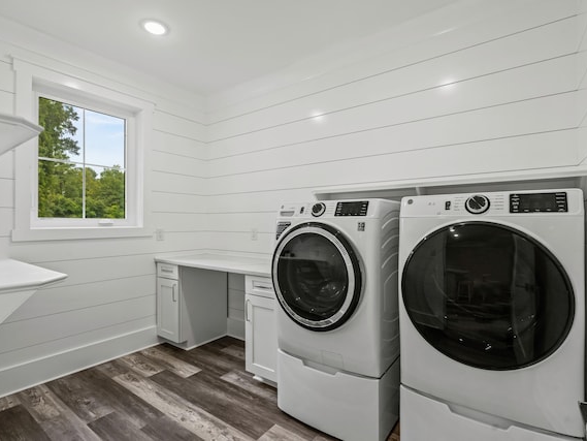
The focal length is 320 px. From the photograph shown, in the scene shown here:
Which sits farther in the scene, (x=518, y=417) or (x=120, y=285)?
(x=120, y=285)

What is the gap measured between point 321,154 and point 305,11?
93 cm

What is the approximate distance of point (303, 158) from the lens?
2574 millimetres

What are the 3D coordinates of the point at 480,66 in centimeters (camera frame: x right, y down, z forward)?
(107, -88, 185)

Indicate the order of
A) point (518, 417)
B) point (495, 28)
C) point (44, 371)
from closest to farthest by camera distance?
point (518, 417) < point (495, 28) < point (44, 371)

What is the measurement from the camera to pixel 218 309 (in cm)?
294

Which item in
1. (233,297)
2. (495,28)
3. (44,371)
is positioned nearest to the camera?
(495,28)

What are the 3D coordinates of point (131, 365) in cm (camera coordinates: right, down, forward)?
(-121, 108, 240)

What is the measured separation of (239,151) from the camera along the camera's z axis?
118 inches

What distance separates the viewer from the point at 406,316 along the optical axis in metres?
1.41

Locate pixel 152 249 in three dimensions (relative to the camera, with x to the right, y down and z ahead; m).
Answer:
(-1.22, 0.25, 2.76)

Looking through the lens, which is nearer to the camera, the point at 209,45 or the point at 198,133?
the point at 209,45

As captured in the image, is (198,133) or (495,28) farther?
(198,133)

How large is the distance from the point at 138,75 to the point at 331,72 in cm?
160

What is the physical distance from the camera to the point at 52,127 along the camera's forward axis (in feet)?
7.60

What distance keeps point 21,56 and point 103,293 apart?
5.53ft

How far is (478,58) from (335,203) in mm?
1205

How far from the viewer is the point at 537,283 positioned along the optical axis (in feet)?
3.74

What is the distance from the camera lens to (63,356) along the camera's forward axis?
2.23 meters

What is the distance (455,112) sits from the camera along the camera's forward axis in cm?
192

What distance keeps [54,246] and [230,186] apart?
4.72ft

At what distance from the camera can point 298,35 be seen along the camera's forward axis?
219cm

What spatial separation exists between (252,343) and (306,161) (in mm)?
1404
